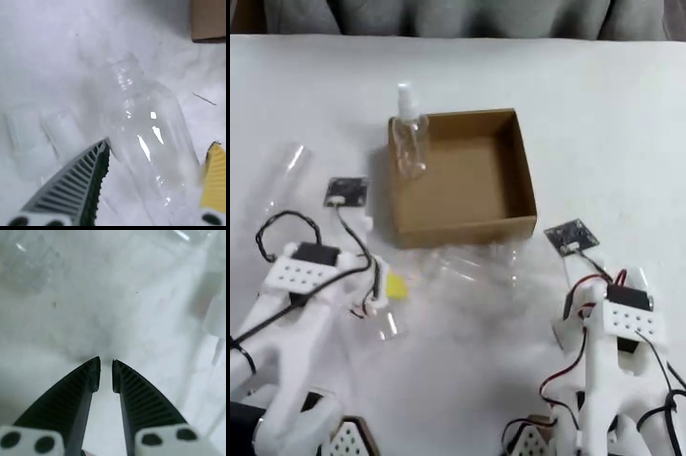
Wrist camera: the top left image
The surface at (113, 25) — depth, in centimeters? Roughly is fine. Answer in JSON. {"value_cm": 12}
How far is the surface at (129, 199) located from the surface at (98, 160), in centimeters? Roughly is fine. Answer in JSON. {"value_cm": 6}
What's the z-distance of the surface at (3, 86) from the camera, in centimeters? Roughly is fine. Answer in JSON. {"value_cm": 13}
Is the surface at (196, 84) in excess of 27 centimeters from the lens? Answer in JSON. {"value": false}
